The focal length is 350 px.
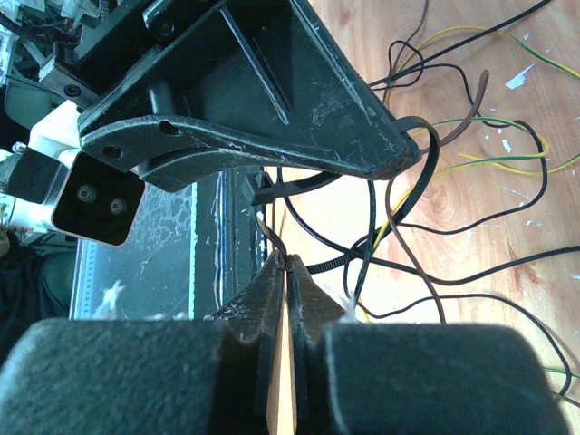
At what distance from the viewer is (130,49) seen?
0.134 m

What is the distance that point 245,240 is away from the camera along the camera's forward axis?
0.372 meters

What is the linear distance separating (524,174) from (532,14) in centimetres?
10.2

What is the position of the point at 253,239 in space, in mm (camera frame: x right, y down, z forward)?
(-35, 25, 363)

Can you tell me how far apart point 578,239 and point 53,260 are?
3.487ft

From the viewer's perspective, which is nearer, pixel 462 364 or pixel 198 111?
pixel 462 364

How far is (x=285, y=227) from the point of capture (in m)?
0.332

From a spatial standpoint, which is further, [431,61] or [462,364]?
[431,61]

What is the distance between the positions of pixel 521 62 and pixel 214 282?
1.086 ft

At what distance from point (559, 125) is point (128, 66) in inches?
8.87

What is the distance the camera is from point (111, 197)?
0.181 m

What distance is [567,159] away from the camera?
0.192 metres

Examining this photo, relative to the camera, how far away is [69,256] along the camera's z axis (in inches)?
34.75

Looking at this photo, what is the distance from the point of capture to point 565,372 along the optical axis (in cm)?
17.7

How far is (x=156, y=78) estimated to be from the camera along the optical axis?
0.131m

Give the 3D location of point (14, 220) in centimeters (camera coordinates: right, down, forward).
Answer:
(-65.8, 1.4, 83.9)

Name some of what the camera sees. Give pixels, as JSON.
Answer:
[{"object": "wires", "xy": [455, 232]}]

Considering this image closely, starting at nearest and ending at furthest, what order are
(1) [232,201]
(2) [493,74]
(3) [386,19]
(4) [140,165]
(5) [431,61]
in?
(4) [140,165] → (2) [493,74] → (5) [431,61] → (3) [386,19] → (1) [232,201]
